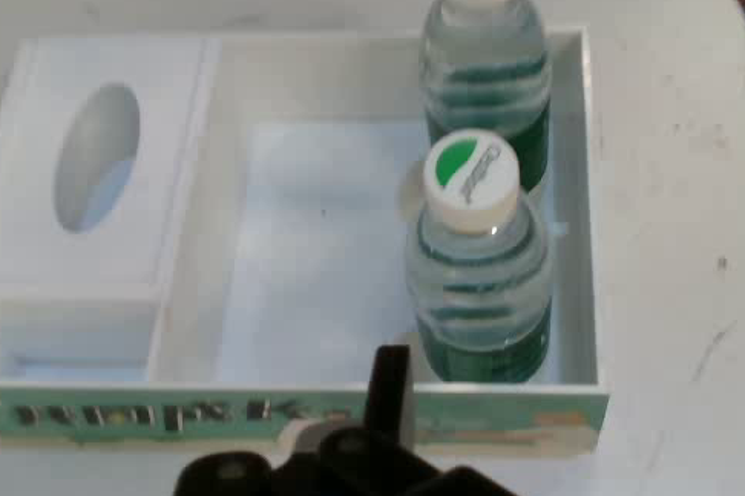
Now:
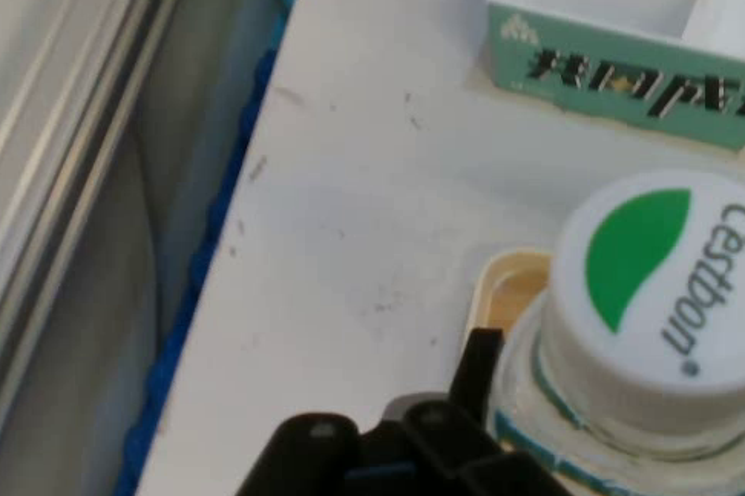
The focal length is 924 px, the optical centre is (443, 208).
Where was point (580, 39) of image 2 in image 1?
[43, 396]
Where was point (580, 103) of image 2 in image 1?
[92, 434]
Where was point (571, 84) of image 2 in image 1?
[69, 424]
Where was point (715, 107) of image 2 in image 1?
[223, 419]
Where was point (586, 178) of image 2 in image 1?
out of view
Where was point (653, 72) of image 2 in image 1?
[141, 407]
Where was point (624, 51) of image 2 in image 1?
[97, 398]
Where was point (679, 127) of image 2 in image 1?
[205, 434]
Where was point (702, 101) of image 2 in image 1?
[207, 417]
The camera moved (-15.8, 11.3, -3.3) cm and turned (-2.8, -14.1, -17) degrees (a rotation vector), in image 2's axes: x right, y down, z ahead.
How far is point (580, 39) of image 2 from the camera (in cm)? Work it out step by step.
In image 1: (43, 396)
Lens distortion: small
With the camera's turn undone = (43, 396) rotated by (2.8, 14.1, 17) degrees = (263, 255)
Disparity in x = 263 − 580 = -317 px
Pixels from centre = 263 − 443 = -180 px
Depth = (focal length × move right − pixels from centre × move ahead) / disparity = (924 × (-15.8) − (-180) × (-3.3)) / (-317) = (-14599.2 − 594) / (-317) = -15193.2 / (-317) = 47.9 cm
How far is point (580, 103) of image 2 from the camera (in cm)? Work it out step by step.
In image 1: (92, 434)
Lens distortion: small
With the camera's turn undone = (92, 434) rotated by (2.8, 14.1, 17) degrees = (294, 302)
Disparity in x = 294 − 580 = -286 px
Pixels from centre = 294 − 443 = -149 px
Depth = (focal length × move right − pixels from centre × move ahead) / disparity = (924 × (-15.8) − (-149) × (-3.3)) / (-286) = (-14599.2 − 491.7) / (-286) = -15090.9 / (-286) = 52.8 cm
